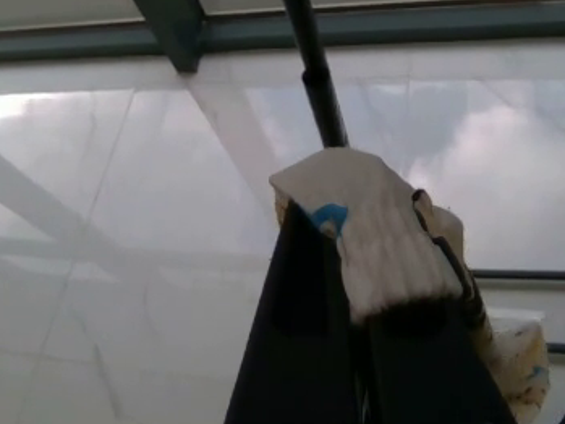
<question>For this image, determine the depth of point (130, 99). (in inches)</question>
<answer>~63.0 in</answer>
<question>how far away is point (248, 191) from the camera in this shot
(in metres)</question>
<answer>~1.371 m</answer>
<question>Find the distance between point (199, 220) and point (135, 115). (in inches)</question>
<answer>~17.2 in</answer>
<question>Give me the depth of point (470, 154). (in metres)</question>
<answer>~1.268 m</answer>
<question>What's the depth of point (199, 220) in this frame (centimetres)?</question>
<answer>~136.9 cm</answer>
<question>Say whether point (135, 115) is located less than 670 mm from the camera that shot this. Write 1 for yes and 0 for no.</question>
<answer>0</answer>
